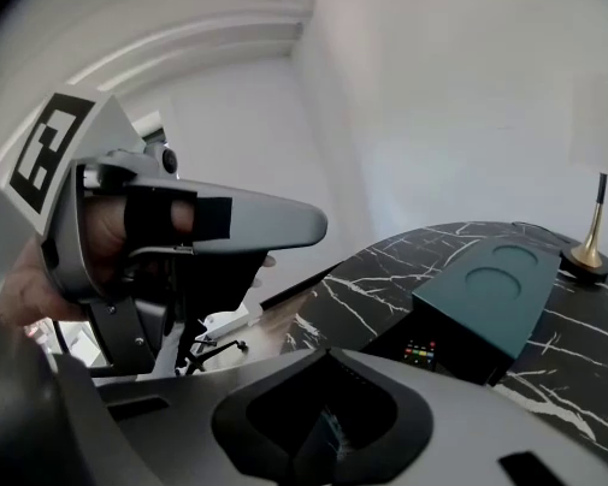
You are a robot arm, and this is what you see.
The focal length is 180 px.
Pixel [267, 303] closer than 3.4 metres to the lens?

Yep.

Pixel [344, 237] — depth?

1.574 metres.

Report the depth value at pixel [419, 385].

0.052 metres.

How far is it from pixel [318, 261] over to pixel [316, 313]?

1.291 metres.

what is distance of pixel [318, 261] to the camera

1.632 metres.

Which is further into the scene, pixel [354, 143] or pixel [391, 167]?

Pixel [354, 143].

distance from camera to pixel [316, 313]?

0.346 metres.

